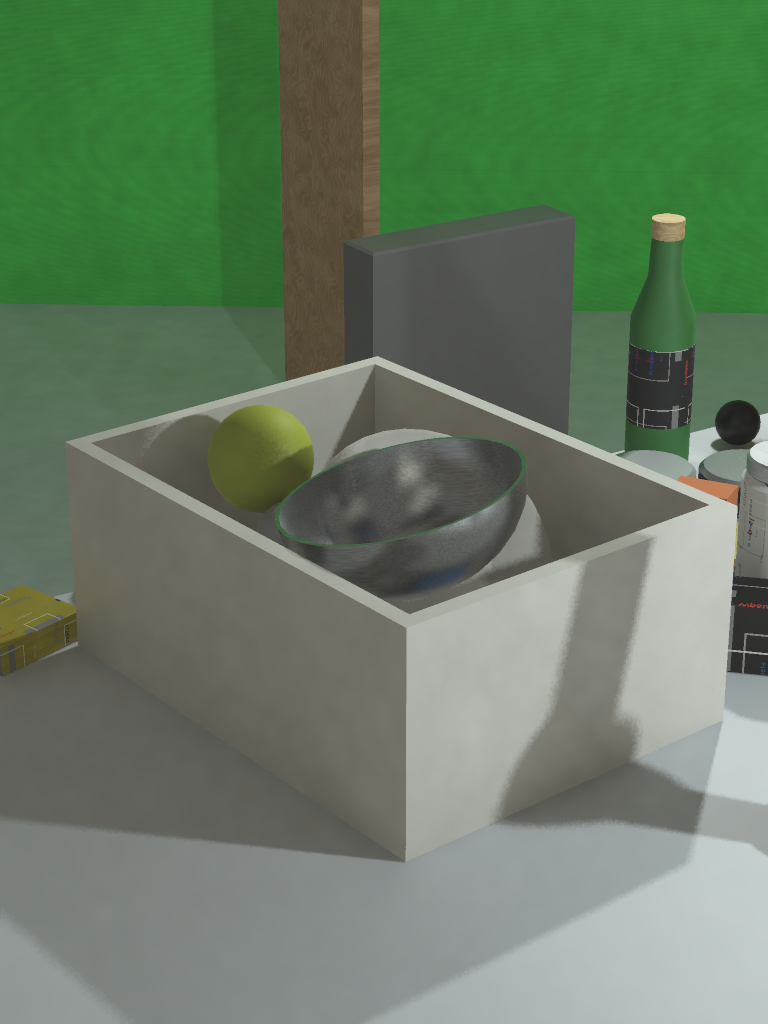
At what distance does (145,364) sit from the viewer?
470.9 centimetres

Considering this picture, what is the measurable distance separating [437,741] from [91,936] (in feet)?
0.821

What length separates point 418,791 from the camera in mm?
1441

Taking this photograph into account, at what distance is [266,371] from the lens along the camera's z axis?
15.317ft

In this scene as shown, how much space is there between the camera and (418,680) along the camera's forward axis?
140.8 centimetres

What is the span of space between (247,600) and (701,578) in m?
0.317

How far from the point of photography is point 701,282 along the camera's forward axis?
196.46 inches

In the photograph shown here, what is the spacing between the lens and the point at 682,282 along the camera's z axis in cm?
201.3

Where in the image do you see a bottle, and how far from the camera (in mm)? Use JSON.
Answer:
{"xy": [662, 348], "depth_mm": 2017}

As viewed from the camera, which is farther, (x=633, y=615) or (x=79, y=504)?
(x=79, y=504)

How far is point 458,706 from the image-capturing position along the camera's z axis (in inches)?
56.69

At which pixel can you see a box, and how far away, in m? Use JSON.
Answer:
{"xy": [33, 627], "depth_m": 1.710}

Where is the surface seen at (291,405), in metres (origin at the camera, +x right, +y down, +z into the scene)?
(-0.074, -0.085, 1.783)

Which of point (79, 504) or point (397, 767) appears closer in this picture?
point (397, 767)

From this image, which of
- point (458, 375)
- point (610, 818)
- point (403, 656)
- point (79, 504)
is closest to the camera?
point (403, 656)

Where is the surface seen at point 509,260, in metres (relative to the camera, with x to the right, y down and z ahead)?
(0.183, -0.366, 3.253)

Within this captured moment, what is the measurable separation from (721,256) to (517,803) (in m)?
3.600

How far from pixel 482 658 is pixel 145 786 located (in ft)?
0.879

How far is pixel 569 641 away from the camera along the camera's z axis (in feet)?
4.888
